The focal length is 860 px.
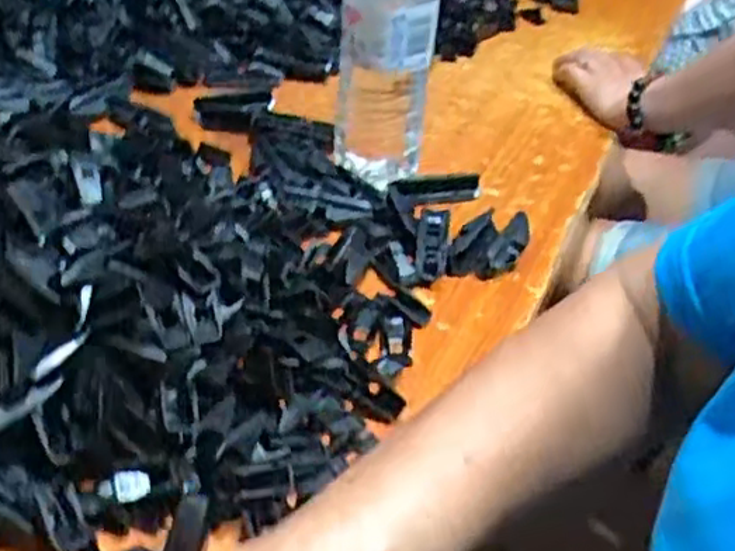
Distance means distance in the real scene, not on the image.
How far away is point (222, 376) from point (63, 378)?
0.269 feet

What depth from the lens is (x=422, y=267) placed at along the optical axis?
1.972 feet

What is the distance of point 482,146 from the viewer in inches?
30.84

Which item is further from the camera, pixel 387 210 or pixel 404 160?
pixel 404 160

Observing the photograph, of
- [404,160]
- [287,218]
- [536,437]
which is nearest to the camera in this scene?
[536,437]

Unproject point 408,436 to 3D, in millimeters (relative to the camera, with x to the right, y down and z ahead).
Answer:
(17, 67, 358)

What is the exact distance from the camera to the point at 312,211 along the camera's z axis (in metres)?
0.644

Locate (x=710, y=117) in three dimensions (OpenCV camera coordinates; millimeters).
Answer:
(319, -147, 810)

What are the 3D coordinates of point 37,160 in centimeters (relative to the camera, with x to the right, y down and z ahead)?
(-19.8, -6.8, 51.3)

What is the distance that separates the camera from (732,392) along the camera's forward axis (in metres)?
0.296

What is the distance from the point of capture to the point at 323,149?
28.14 inches

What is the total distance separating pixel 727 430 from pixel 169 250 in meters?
0.320

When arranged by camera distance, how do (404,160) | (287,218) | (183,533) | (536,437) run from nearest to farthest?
1. (536,437)
2. (183,533)
3. (287,218)
4. (404,160)

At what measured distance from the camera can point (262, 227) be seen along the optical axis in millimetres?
618

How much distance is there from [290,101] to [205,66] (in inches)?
3.50

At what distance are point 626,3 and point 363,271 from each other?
0.754 metres

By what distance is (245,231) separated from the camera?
1.961ft

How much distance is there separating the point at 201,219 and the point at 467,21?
566mm

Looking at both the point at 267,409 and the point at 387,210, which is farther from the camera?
the point at 387,210

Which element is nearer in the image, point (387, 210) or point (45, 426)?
point (45, 426)

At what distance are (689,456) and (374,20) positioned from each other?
432 millimetres

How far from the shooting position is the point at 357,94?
0.672 meters

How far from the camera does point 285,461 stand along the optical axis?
0.437m
